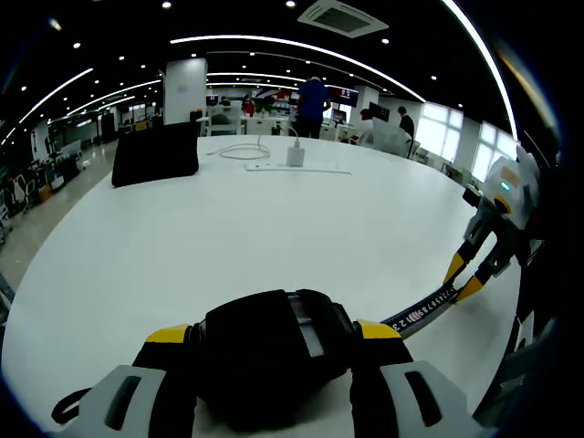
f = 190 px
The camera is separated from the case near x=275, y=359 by 5.5 cm.
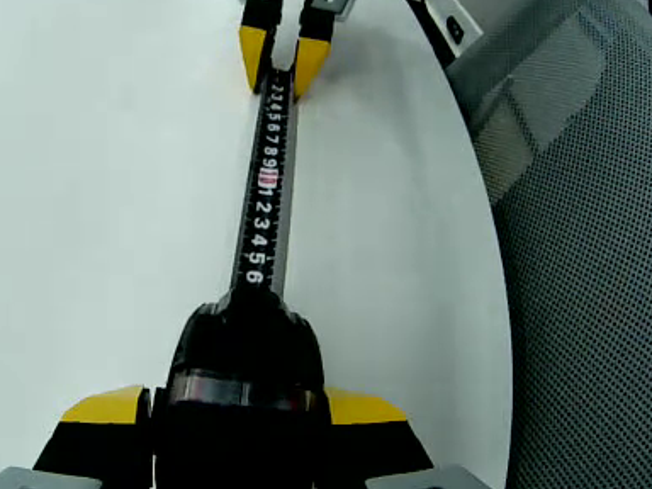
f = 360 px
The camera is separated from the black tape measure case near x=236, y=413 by 7.9 cm.
